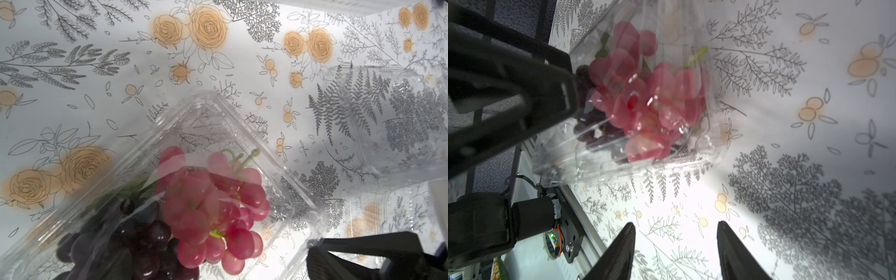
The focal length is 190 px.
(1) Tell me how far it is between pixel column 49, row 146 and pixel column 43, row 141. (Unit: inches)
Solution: 0.2 in.
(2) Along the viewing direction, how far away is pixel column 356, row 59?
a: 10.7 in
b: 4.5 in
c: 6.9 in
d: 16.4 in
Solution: a: 10.7 in
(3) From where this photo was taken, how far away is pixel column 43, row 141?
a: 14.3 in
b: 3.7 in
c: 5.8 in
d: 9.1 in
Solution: c: 5.8 in
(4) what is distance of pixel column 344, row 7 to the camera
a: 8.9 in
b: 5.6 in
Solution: a: 8.9 in
